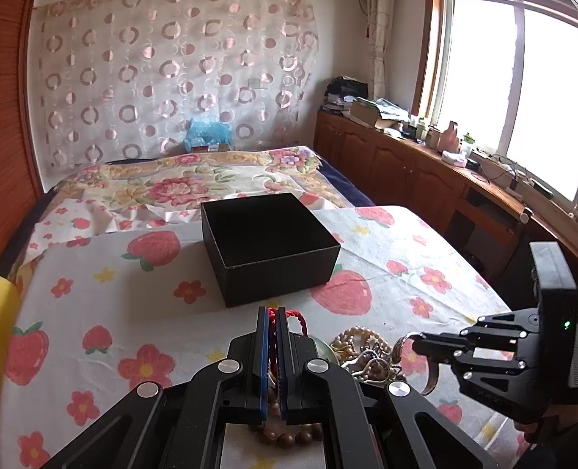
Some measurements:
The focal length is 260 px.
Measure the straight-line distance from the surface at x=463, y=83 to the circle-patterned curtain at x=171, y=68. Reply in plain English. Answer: Around 2.18 meters, point to point.
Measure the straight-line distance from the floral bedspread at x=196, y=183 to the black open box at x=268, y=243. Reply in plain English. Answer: Around 0.89 meters, point to point.
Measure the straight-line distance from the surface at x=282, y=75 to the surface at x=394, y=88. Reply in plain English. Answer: Around 0.94 meters, point to point.
